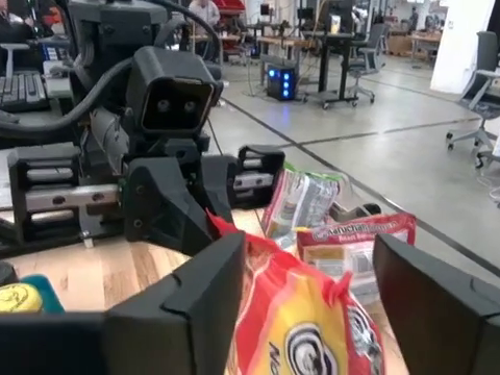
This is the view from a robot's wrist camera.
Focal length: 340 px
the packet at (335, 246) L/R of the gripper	right
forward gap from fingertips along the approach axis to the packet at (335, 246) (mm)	220
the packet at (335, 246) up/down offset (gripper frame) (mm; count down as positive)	128
